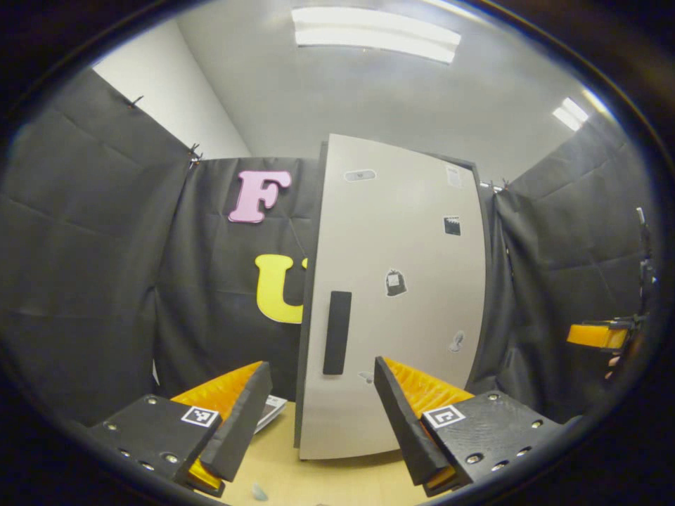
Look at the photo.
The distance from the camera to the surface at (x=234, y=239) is 0.950 metres.
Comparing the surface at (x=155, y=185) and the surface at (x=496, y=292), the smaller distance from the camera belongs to the surface at (x=155, y=185).
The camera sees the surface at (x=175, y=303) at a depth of 0.803 metres.
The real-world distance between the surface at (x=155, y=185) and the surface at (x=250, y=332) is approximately 0.923 metres.
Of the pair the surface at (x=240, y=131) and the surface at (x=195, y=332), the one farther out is the surface at (x=240, y=131).
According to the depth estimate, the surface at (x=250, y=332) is 0.819 metres from the camera.
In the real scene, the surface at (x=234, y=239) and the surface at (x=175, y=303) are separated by 0.448 metres, point to point.
